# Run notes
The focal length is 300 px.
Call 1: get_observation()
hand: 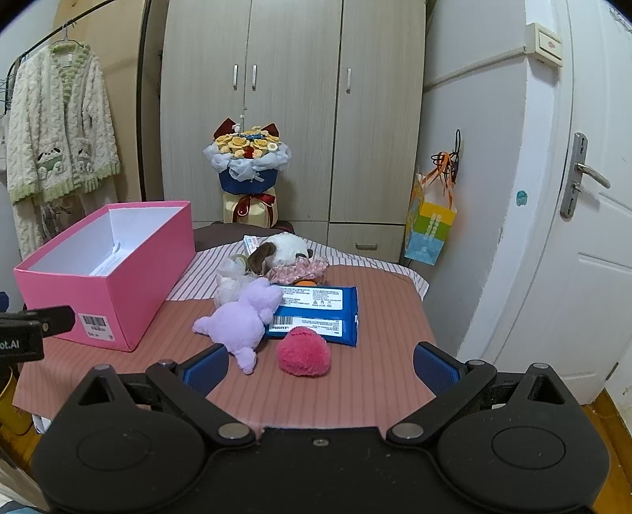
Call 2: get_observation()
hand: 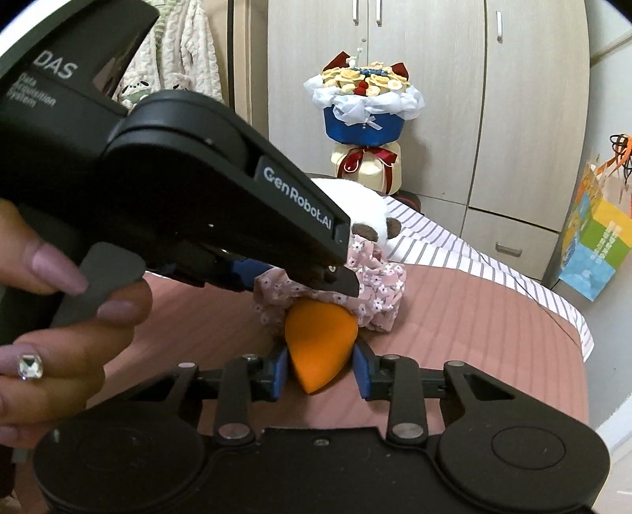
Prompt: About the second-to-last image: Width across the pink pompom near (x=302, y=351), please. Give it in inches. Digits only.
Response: 2.3

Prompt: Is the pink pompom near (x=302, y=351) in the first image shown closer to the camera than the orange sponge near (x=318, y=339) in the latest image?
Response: No

